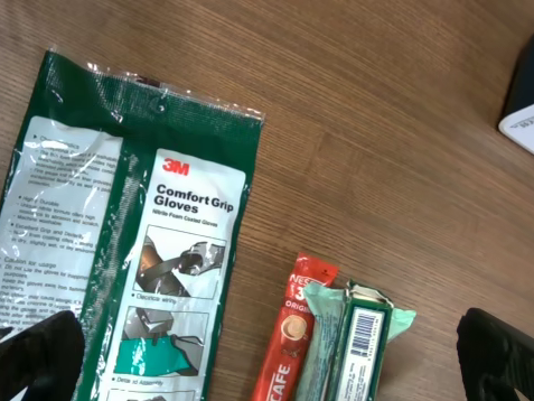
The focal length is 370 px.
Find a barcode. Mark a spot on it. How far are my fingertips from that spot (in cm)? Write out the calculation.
Where the fingertips would meet: at (269, 331), depth ≈ 9.5 cm
Barcode: at (365, 319), depth ≈ 20.1 cm
Forward = object depth − fingertip depth = 20.1 − 9.5 = 10.6 cm
Right of the fingertips ≈ 5.2 cm
Down from the fingertips ≈ 3.1 cm
Distance = √(forward² + right² + down²) = √(10.6² + 5.2² + 3.1²) = 12.2 cm
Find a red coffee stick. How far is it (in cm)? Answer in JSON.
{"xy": [312, 270], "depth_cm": 25.5}
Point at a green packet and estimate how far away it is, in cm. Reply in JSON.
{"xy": [129, 180], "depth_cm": 21.2}
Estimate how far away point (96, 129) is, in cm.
21.2
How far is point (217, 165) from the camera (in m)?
0.237
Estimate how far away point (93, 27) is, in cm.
22.3
